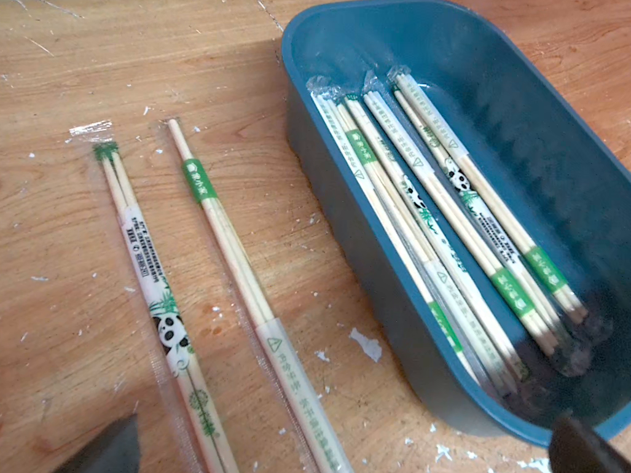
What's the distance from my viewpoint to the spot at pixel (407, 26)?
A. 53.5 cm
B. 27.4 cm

B.

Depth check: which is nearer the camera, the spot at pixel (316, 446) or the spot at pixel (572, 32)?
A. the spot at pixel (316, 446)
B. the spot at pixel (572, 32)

A.

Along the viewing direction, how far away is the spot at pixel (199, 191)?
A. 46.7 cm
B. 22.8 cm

B.

